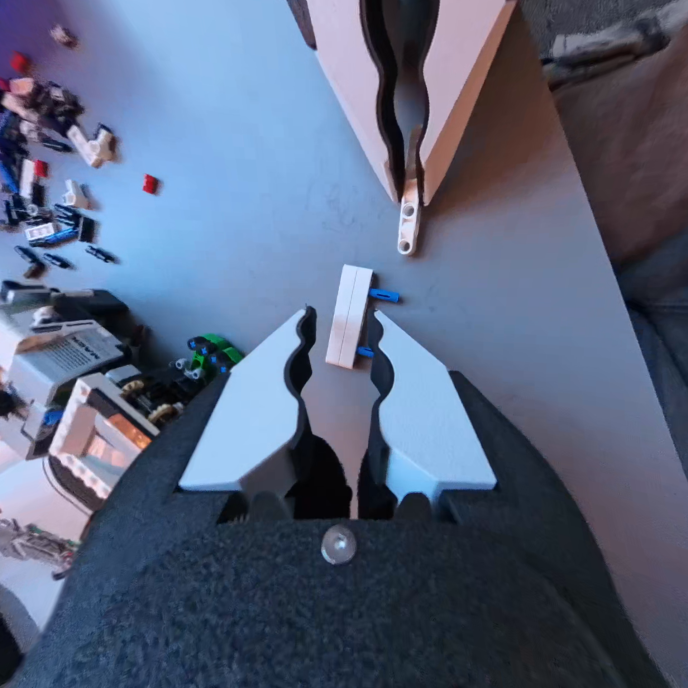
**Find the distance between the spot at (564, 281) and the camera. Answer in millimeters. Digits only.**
137

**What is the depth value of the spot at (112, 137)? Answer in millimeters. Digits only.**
177

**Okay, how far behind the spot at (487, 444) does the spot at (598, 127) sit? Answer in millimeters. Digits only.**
137

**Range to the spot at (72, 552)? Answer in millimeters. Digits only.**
240

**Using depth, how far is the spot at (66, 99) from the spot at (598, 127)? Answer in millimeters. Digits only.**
352

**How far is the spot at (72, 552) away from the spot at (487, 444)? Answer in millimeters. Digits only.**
345

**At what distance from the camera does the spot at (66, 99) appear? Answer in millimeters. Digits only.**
174

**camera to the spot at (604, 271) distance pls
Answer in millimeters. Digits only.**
133

